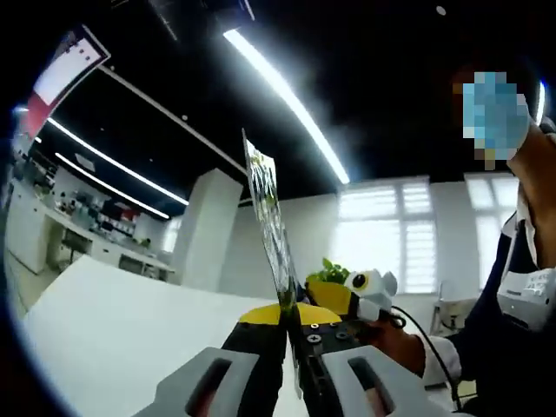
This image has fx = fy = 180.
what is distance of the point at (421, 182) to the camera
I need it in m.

2.34

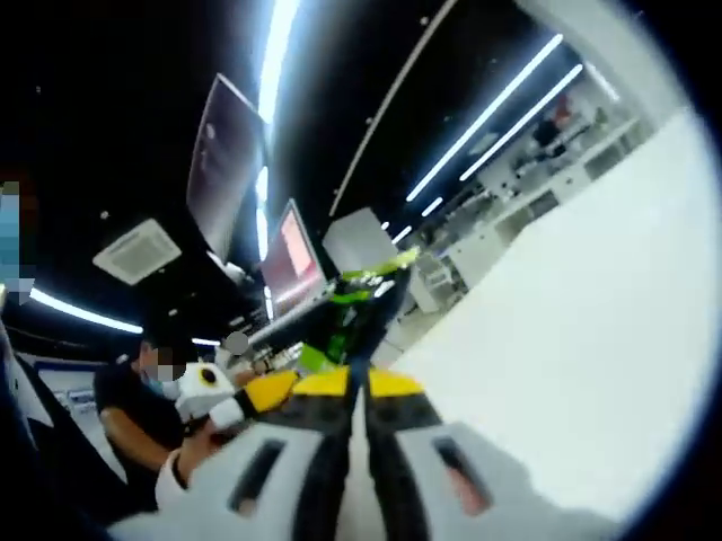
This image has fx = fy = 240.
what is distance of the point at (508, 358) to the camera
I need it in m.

0.19

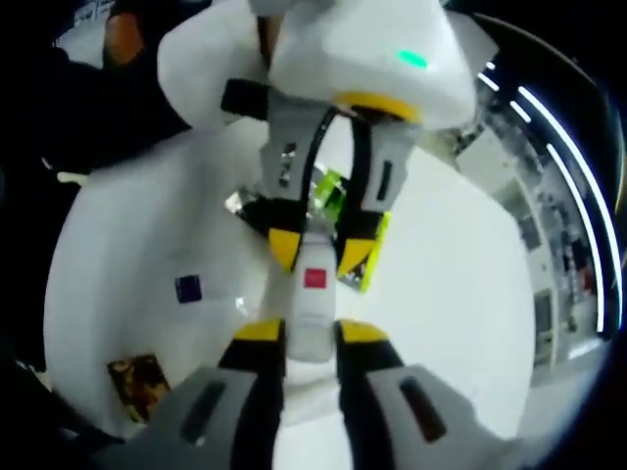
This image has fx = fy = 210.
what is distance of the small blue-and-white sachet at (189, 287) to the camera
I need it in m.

0.14

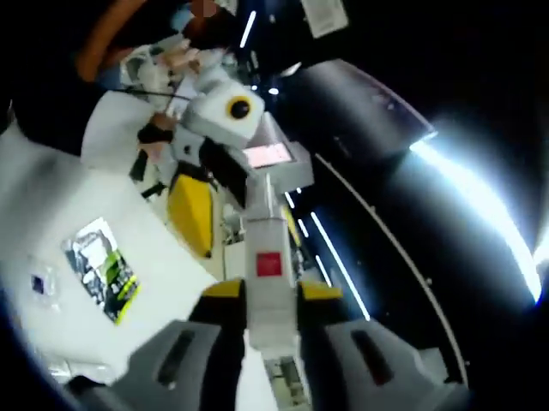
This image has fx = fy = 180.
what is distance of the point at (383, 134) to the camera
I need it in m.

0.41

